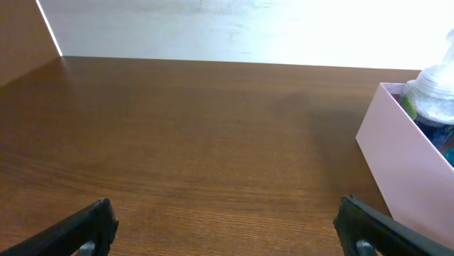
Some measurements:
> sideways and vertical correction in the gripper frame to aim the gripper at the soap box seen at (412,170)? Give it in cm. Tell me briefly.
Shift 18 centimeters right and 6 centimeters down.
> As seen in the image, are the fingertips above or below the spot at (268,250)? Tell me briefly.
In the image, the fingertips are above the spot at (268,250).
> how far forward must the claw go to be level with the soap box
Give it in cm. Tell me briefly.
Close to 11 centimeters.
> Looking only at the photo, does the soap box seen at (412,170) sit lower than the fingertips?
No.
